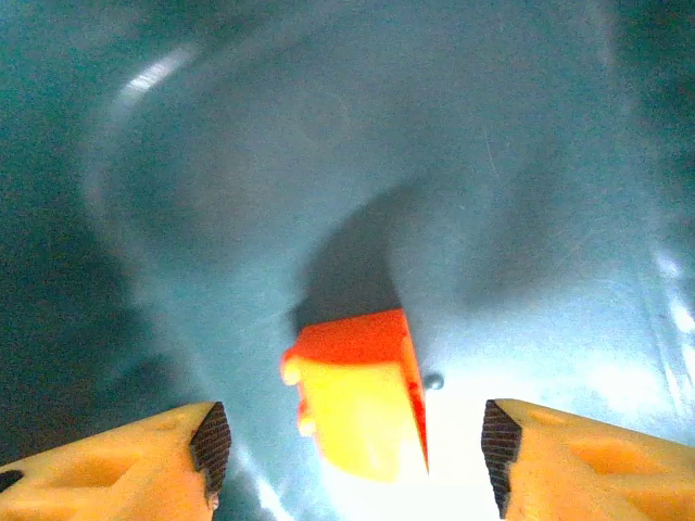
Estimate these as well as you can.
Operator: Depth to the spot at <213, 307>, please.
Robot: 12.3 centimeters
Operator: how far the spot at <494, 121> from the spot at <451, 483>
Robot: 10.4 centimeters
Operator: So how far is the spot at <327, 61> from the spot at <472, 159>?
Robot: 4.2 centimeters
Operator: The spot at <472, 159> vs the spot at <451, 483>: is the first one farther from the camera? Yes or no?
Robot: no
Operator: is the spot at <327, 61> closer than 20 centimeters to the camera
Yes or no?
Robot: yes
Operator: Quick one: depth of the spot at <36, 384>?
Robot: 9.3 centimeters
